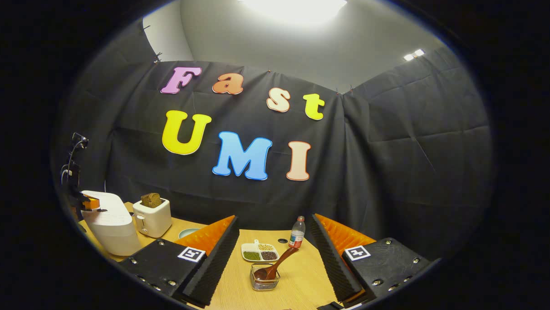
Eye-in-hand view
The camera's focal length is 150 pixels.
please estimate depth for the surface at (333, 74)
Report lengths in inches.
78.7
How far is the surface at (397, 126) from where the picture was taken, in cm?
65.8
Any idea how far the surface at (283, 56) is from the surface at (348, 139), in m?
1.922
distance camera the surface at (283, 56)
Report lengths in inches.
73.1
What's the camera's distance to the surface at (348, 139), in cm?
101.9
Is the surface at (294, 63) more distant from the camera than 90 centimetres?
yes
